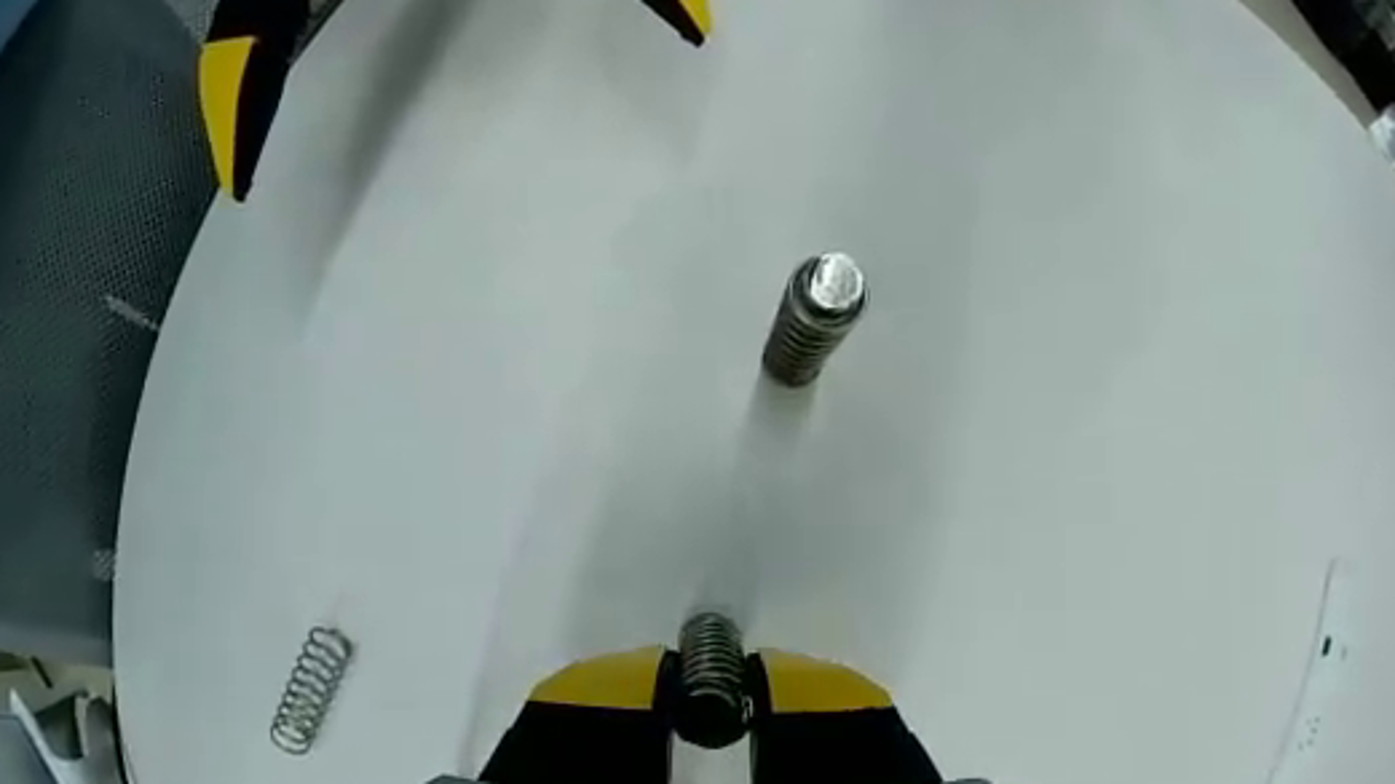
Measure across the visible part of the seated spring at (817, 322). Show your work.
Physical size ~ 1.4 cm
Edges: (783, 300), (843, 340)
Size in pixels = sqrt((843 - 783)**2 + (340 - 300)**2) = 72 px
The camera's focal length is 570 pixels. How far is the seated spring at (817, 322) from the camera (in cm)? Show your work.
Distance from the camera = focal length * physical size / size in pixels = 570 * 1.4 / 72 = 11.1 cm
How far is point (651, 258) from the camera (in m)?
0.16
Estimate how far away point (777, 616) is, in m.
0.14
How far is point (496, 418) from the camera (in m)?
0.15
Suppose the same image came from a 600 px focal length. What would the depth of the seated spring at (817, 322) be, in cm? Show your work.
Distance from the camera = focal length * physical size / size in pixels = 600 * 1.4 / 72 = 11.7 cm
